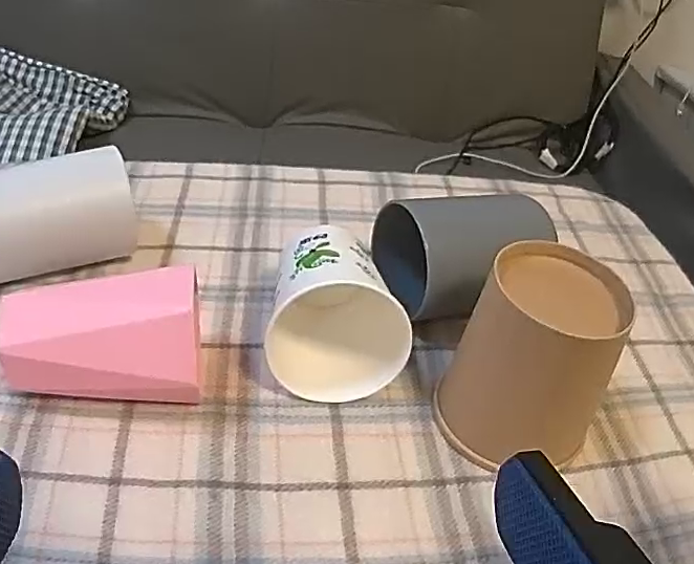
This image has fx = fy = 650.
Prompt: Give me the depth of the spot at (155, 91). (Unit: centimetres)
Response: 101.5

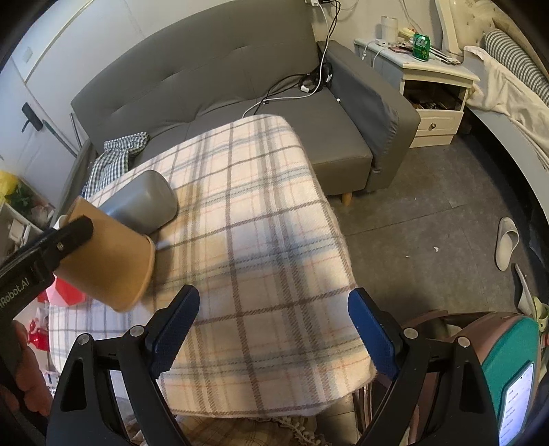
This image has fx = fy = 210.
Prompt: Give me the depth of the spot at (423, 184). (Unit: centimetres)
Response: 73.2

